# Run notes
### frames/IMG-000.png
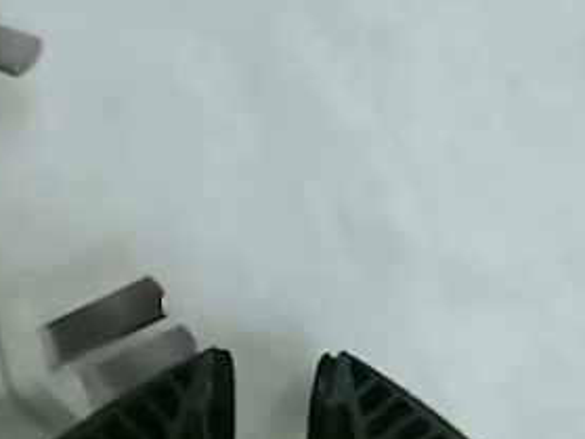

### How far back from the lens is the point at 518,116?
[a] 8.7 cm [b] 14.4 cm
b

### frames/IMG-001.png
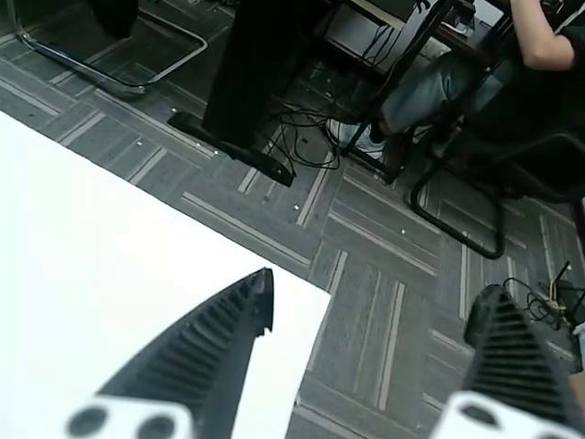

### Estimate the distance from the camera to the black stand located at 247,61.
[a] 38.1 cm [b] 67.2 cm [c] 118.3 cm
c

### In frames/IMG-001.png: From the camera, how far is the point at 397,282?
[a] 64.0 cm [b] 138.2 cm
b

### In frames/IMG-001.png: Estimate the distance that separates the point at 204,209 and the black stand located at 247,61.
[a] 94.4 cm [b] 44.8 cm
b

